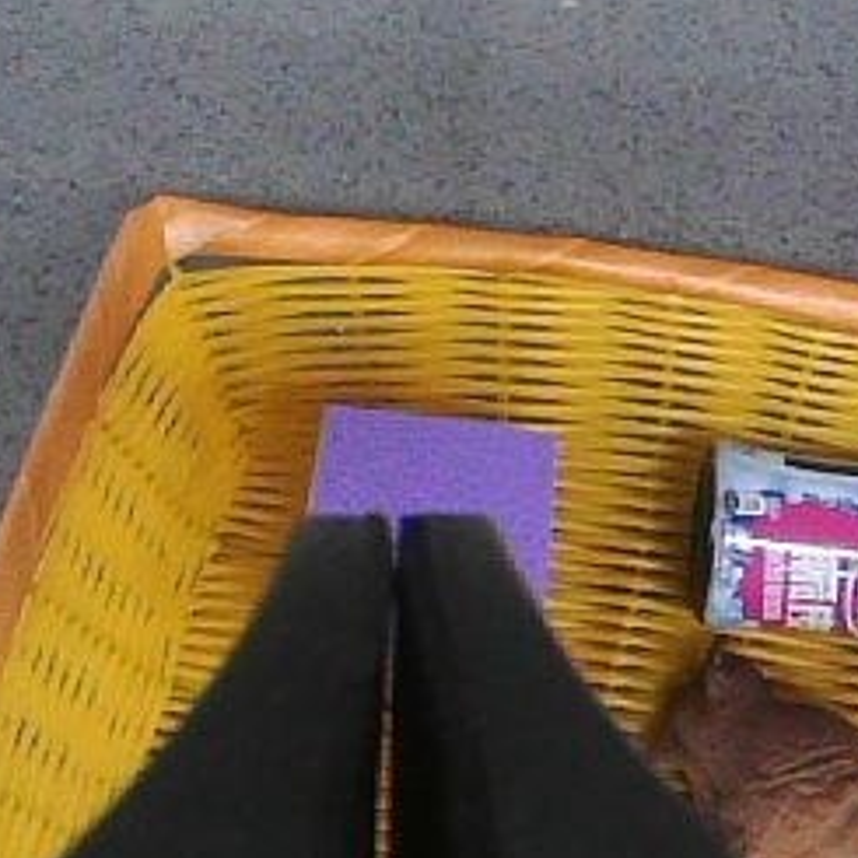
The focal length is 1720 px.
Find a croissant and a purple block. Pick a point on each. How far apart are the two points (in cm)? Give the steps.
Croissant: pixel (779, 772), depth ≈ 41.5 cm
Purple block: pixel (390, 464), depth ≈ 42.7 cm
Difference across the image ≈ 11.7 cm
Depth difference = 42.7 − 41.5 = 1.2 cm
Straight-line distance = √(difference across the image² + depth difference²) = √(11.7² + 1.2²) = 11.8 cm
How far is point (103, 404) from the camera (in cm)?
44.5
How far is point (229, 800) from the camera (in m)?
0.08
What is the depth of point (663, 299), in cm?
46.2
